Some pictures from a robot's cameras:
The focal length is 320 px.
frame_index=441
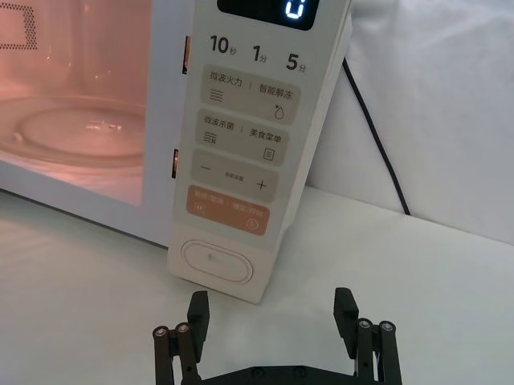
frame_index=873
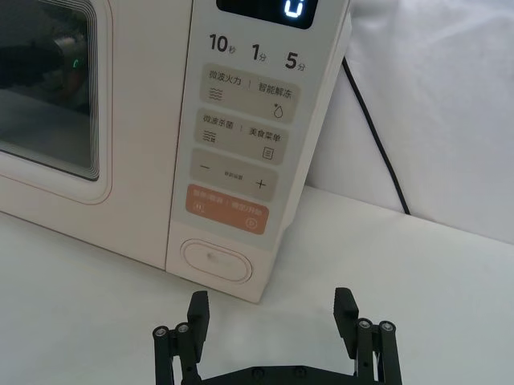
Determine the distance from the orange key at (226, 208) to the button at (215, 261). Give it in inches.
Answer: 1.9
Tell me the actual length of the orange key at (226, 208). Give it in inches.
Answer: 2.3
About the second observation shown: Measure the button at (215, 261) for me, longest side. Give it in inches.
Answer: 2.3
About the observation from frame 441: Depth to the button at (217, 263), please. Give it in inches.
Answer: 9.5
